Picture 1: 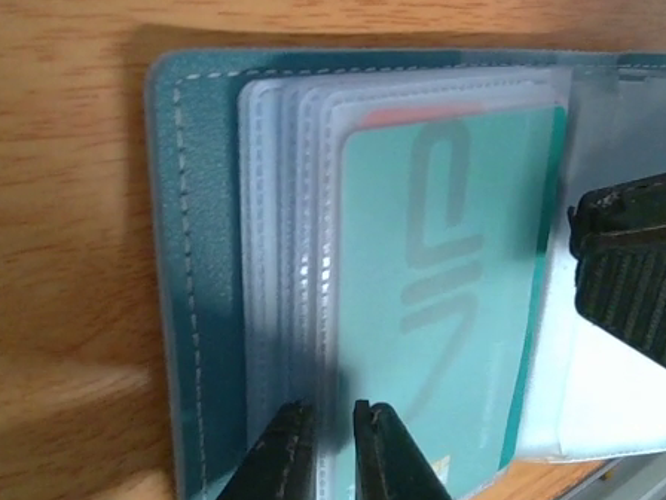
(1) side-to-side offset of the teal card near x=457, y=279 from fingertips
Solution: Maybe 0.8 in right.
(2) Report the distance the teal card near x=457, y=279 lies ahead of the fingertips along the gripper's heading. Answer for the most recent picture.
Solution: 0.8 in or so.
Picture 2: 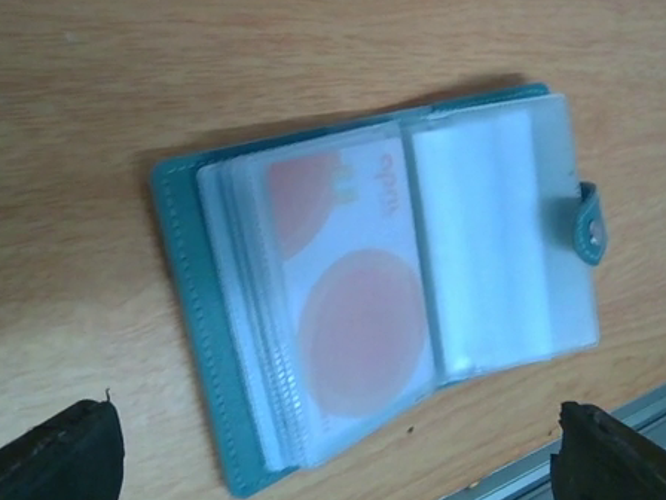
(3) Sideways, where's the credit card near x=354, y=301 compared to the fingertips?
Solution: Should be 0.2 in right.
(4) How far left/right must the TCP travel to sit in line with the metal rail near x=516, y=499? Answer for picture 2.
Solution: Roughly 3.3 in right.
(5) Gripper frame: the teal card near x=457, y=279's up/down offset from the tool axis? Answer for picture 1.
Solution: Target offset 0.7 in up.
